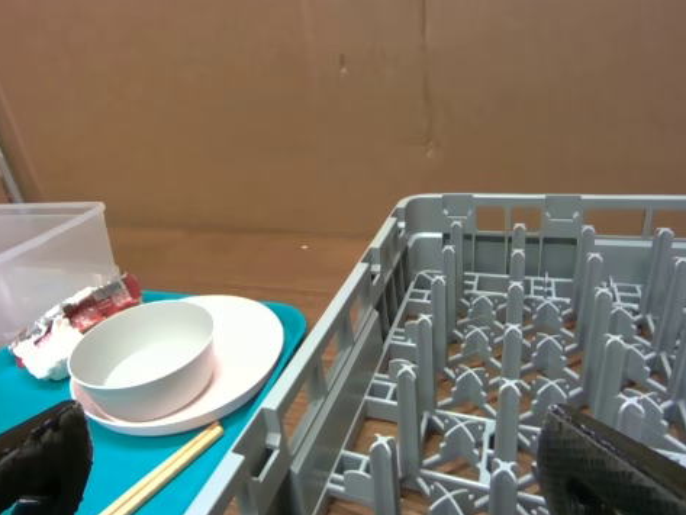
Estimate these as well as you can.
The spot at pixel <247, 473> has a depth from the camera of 20.2 centimetres.
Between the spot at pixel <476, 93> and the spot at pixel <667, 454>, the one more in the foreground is the spot at pixel <667, 454>.
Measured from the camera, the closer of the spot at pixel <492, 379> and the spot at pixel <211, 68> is the spot at pixel <492, 379>.
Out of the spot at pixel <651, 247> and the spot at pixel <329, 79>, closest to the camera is the spot at pixel <651, 247>.
